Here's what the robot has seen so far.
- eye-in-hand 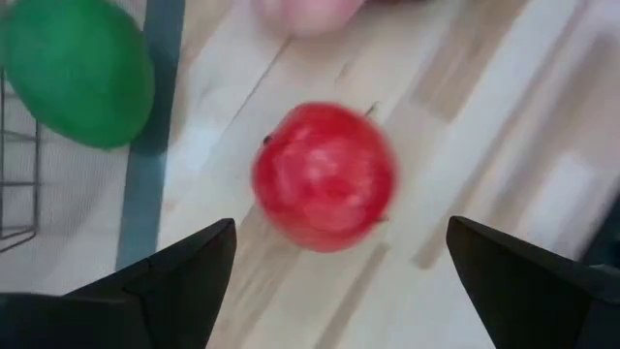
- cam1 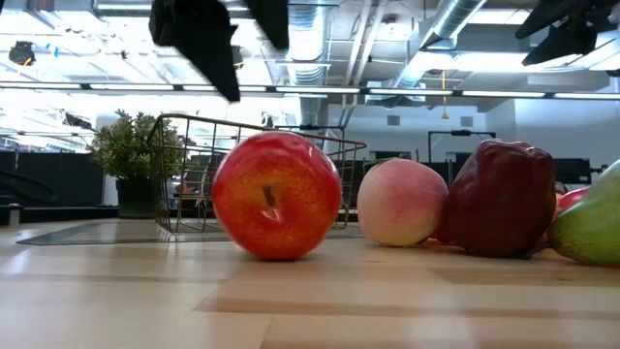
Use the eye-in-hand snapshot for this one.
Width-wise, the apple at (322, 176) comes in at 6.8 cm.
